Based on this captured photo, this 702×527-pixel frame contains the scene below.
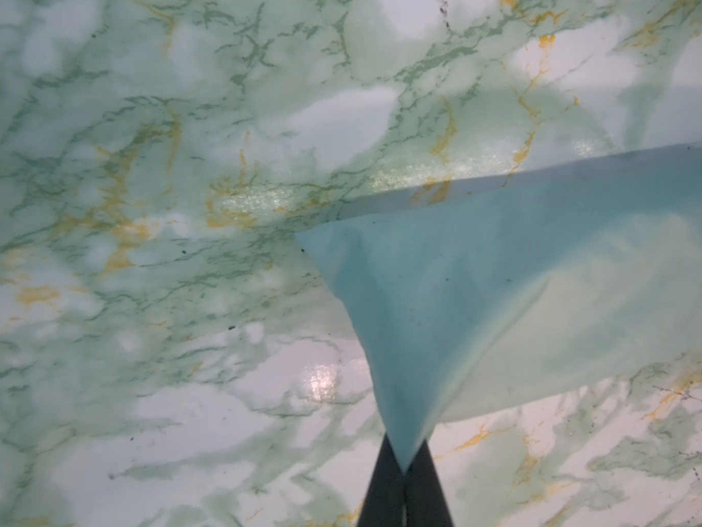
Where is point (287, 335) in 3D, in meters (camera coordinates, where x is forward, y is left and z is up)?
(0.147, 0.025, -0.027)

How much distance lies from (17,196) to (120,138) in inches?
1.51

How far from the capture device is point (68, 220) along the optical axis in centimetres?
13.3

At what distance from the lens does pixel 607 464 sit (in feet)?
0.571

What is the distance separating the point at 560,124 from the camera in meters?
0.128

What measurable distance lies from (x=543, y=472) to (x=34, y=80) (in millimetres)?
261

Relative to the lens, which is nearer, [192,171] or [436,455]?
[192,171]

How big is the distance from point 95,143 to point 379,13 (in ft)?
0.345

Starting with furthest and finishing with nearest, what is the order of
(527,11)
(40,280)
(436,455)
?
(436,455), (40,280), (527,11)

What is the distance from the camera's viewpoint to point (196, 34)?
11.9 cm

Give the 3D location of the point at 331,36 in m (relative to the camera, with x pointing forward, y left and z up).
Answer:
(0.119, 0.006, 0.074)

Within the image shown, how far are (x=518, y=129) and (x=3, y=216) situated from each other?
0.185 m

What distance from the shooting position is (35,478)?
0.159 metres

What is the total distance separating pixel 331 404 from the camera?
0.156 meters

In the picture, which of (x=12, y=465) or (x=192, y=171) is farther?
(x=12, y=465)

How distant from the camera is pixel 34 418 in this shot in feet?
0.498

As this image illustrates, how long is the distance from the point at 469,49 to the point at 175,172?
11.4 centimetres

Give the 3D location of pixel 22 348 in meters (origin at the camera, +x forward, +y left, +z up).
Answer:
(0.144, 0.118, -0.029)

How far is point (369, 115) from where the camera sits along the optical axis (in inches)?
4.95

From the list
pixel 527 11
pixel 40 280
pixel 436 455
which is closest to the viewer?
pixel 527 11

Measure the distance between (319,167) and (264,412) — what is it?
0.100 metres

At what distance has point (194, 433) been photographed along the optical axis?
6.17 inches
